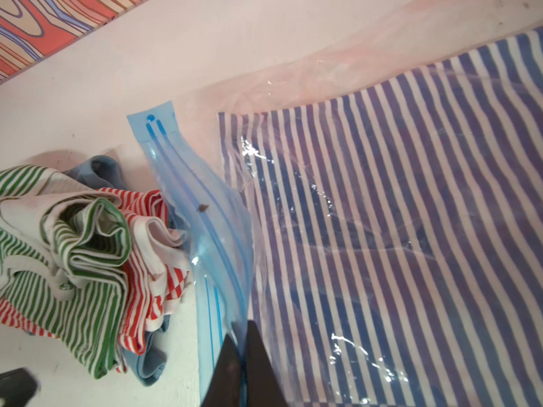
**Along the viewing direction, how far away is the point at <275, 91>? Roughly is fine. Answer in a sentence.**
The scene depth at the point at <275, 91> is 9 inches.

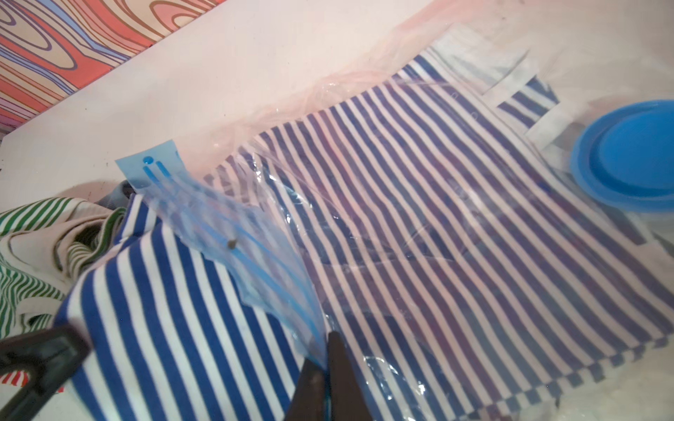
**Along the viewing direction, how far away is the point at <496, 240>? Roughly is fine. Answer in a sentence.**
The scene depth at the point at <496, 240> is 6 inches.

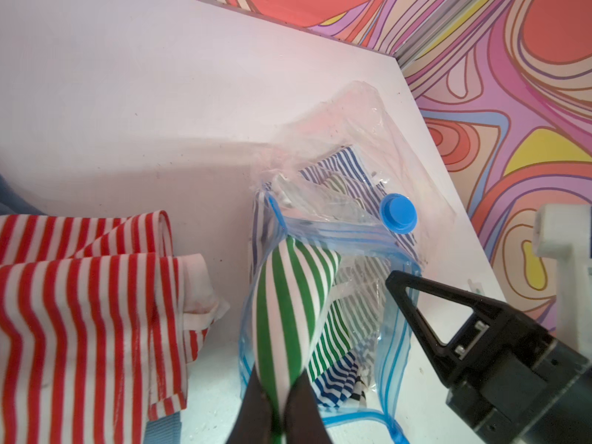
**Along the viewing direction, how far away is the vacuum bag at <347, 130>? Roughly is fine. Answer in a sentence.**
The scene depth at the vacuum bag at <347, 130> is 16 inches.

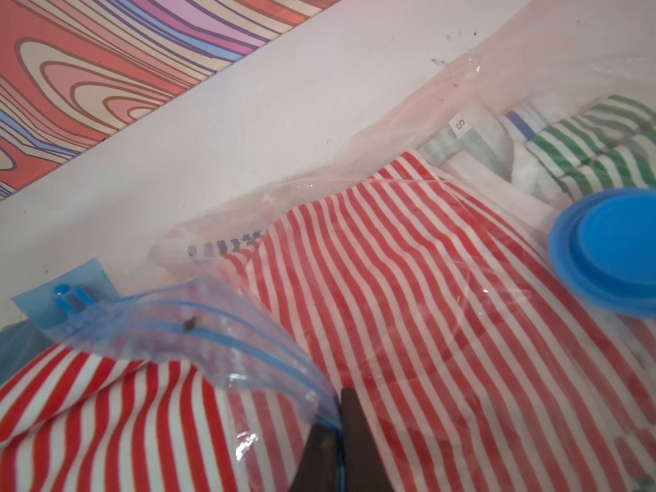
**Along the viewing direction, how far away is the point at <313, 211>? Roughly is fine. Answer in a sentence.**
The scene depth at the point at <313, 211> is 9 inches.

